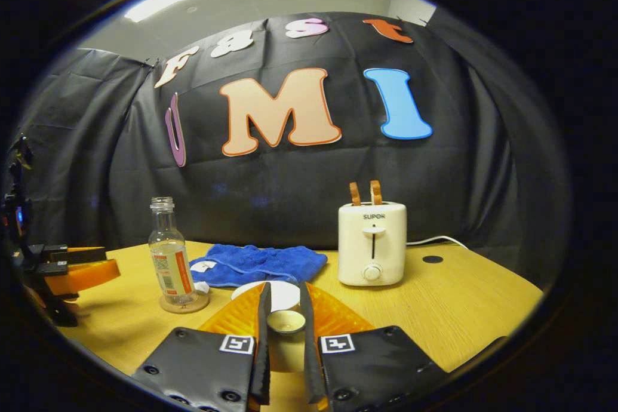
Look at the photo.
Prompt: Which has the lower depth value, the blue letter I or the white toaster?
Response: It's the white toaster.

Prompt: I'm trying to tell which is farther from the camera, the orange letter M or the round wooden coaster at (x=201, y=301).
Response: the orange letter M

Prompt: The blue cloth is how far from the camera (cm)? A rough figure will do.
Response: Close to 41 centimeters.

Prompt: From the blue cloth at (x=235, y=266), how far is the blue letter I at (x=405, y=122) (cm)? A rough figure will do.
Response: Around 65 centimeters, point to point.

